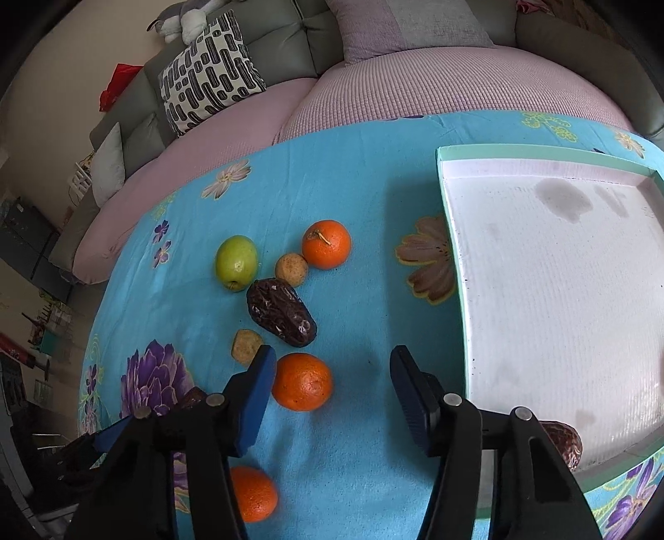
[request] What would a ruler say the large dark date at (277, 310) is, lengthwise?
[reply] 5.3 centimetres
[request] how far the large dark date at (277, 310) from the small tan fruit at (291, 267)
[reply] 3.7 centimetres
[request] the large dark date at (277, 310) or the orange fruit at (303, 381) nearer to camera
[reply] the orange fruit
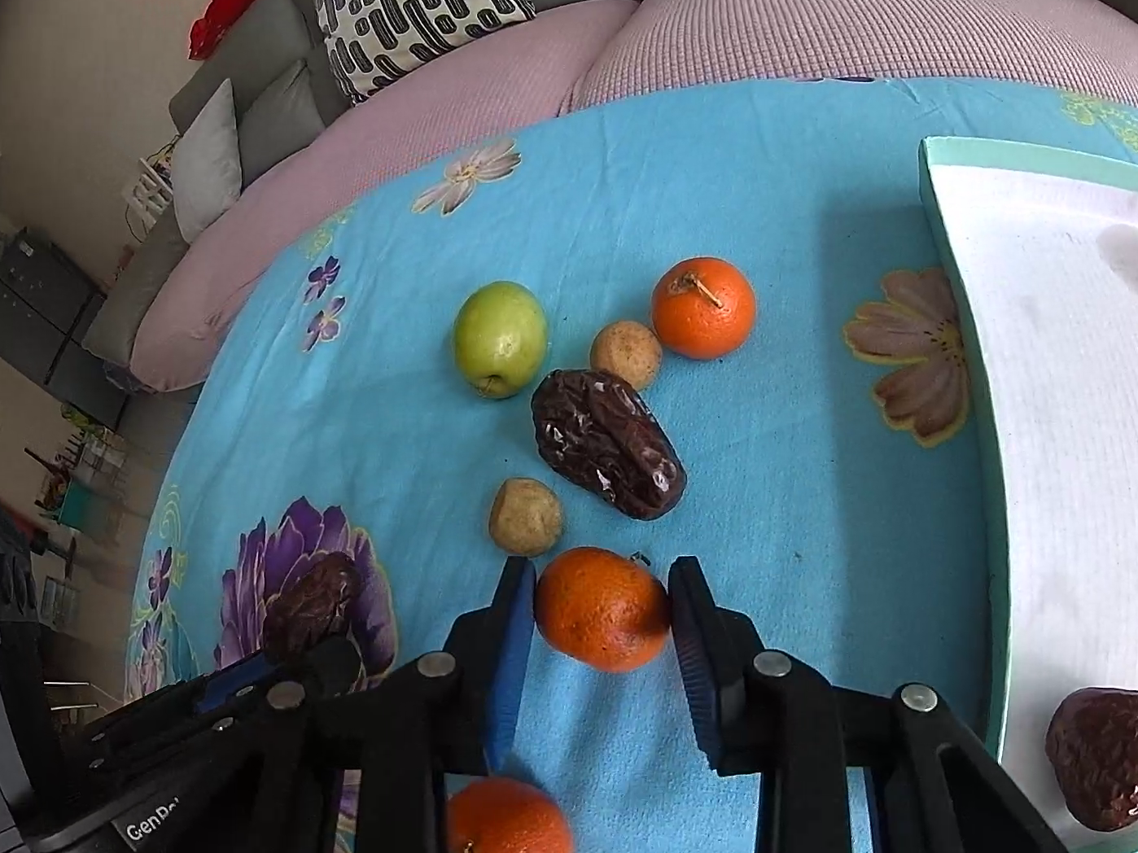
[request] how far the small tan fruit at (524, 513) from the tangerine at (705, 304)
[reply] 8.6 centimetres
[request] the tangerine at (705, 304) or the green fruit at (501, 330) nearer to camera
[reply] the tangerine
